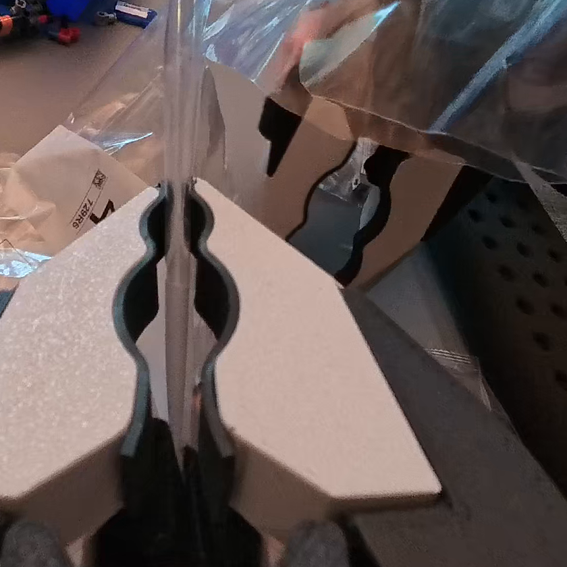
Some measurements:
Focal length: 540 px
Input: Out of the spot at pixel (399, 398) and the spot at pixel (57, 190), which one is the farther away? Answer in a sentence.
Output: Between the spot at pixel (399, 398) and the spot at pixel (57, 190), the one lying at greater depth is the spot at pixel (57, 190).
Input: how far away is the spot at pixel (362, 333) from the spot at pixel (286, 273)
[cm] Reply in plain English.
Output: Straight-line distance, the spot at pixel (286, 273) to the spot at pixel (362, 333): 1.8 cm.
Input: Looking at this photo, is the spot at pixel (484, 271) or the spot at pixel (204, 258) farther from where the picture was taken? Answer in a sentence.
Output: Given the spot at pixel (484, 271) and the spot at pixel (204, 258), the farther one from the lens is the spot at pixel (484, 271).
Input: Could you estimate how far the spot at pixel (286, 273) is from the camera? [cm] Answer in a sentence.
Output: The spot at pixel (286, 273) lies at roughly 10.1 cm from the camera.
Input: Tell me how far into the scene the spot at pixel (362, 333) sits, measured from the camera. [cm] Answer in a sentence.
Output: The spot at pixel (362, 333) lies at roughly 9.1 cm from the camera.
